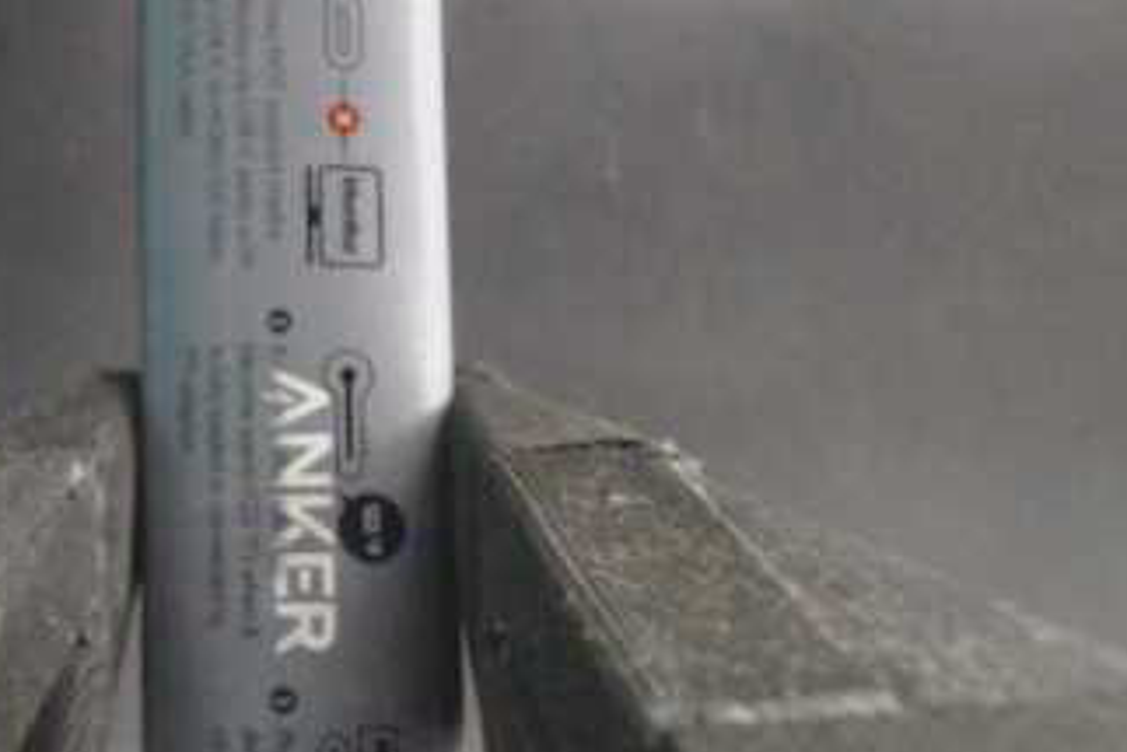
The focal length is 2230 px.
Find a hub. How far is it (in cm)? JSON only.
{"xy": [292, 222], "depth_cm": 15.5}
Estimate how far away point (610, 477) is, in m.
0.130
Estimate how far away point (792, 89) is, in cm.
25.4
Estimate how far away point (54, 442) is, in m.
0.139
